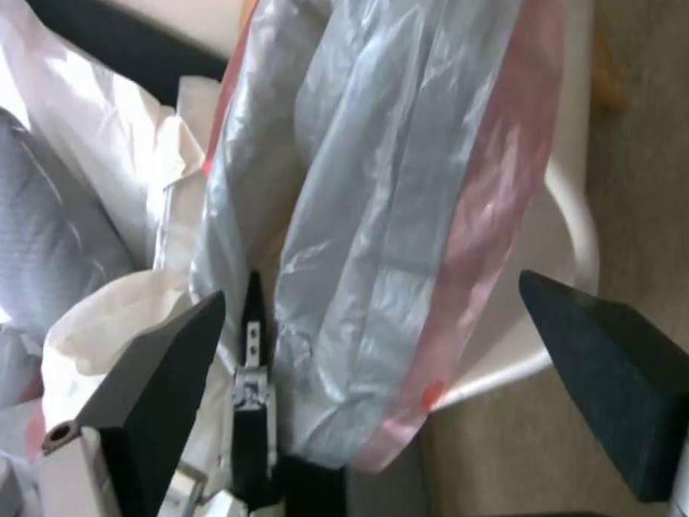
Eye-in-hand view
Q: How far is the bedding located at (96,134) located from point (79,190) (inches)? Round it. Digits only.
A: 3
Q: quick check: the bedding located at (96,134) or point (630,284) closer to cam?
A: point (630,284)
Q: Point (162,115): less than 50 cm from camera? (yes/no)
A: no
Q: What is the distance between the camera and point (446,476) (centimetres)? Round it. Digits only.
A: 68
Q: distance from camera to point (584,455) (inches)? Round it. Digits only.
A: 19
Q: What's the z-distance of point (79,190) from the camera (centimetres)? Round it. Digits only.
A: 62
